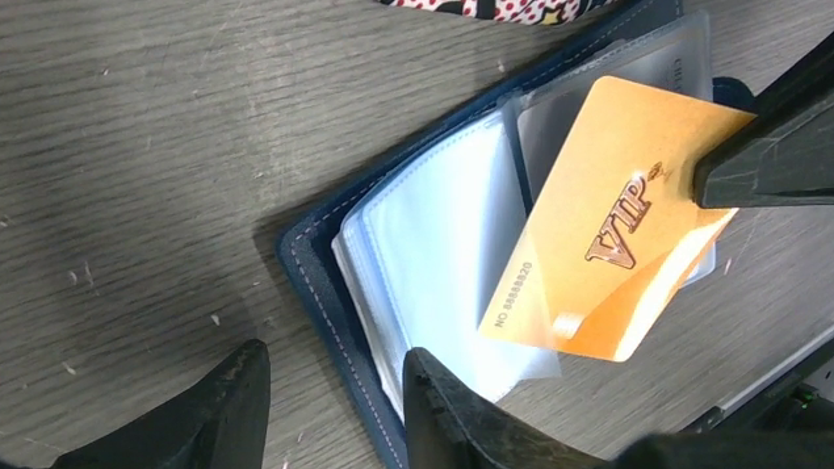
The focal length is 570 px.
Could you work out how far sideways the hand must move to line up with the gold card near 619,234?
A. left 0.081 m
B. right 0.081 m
B.
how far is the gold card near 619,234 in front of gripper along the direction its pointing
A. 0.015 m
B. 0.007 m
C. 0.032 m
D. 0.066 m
C.
